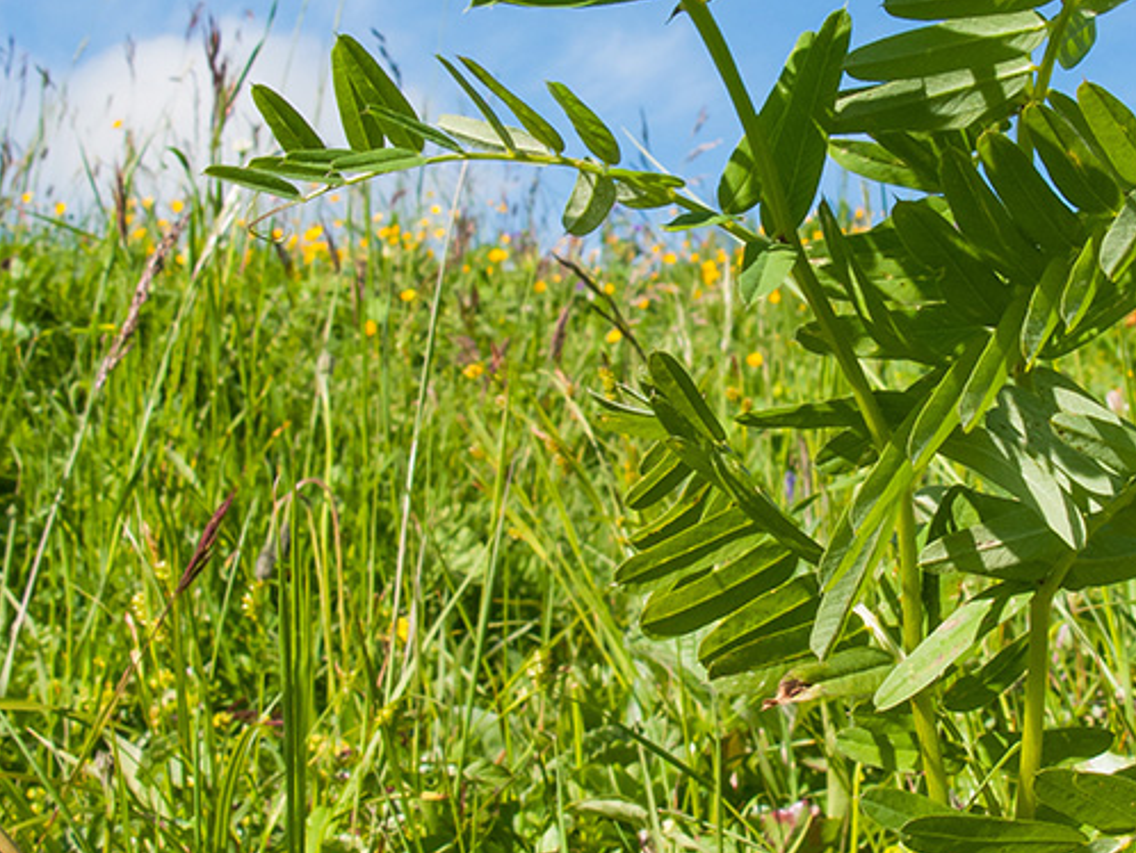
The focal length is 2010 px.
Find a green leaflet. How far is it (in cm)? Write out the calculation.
Location: (792, 128)
Opposite edges: (765, 229), (840, 12)
Size in the image = √((840 - 765)² + (229 - 12)²) = 230 px
Real size ≈ 4.0 cm
Depth = focal length × real size / size in the image = 2010 × 4.0 / 230 = 35.0 cm
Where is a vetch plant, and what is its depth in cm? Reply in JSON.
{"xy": [902, 115], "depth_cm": 33.4}
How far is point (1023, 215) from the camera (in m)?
0.347
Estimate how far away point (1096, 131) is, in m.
0.342
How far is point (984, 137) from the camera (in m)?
0.341
